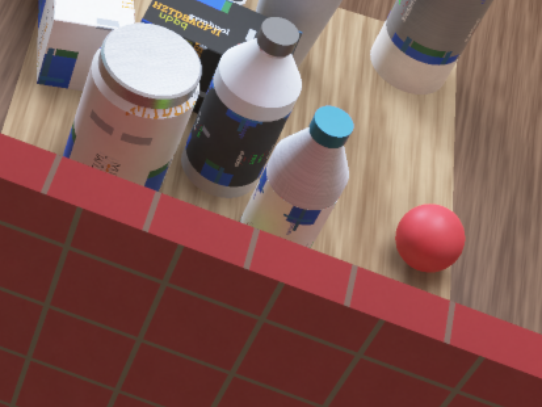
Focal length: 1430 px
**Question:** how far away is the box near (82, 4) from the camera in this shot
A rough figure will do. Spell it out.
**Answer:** forty-six inches

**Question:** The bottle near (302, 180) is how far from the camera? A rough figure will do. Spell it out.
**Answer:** forty-two inches

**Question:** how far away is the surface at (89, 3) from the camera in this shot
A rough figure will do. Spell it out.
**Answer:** forty-six inches

